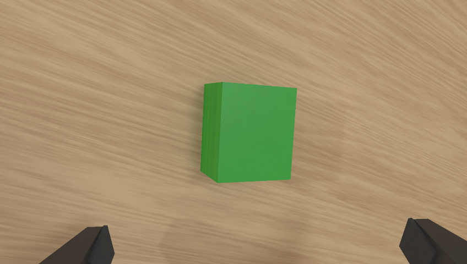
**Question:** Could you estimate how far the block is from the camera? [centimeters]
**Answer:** 11.9

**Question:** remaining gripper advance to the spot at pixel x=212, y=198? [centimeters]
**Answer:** 3.0

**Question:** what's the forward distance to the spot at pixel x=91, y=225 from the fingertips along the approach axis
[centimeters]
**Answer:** 1.2

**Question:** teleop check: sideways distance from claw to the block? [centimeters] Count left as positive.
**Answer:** 0.3

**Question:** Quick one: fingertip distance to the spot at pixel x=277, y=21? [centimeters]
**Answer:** 9.1

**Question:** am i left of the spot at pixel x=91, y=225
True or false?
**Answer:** False.

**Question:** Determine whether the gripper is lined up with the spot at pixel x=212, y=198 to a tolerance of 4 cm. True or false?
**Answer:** True.

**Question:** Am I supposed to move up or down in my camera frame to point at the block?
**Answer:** up

